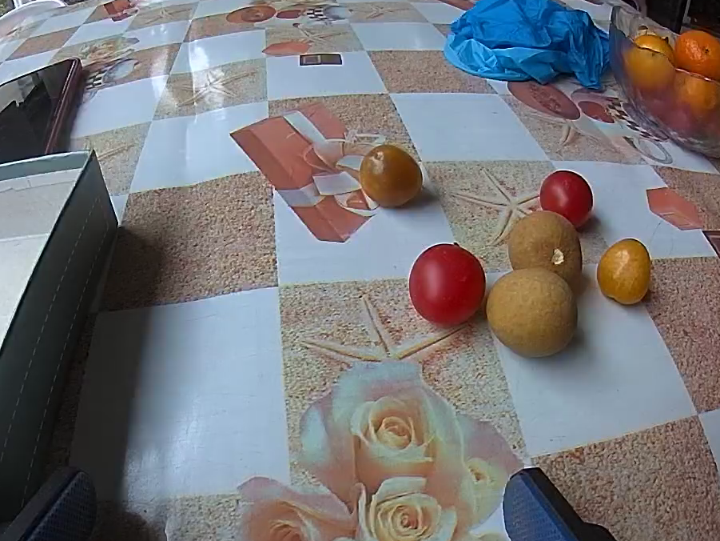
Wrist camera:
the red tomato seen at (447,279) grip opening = 2.2 centimeters
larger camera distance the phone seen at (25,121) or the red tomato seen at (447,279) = the phone
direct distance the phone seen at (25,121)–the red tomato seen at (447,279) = 26.1 centimeters
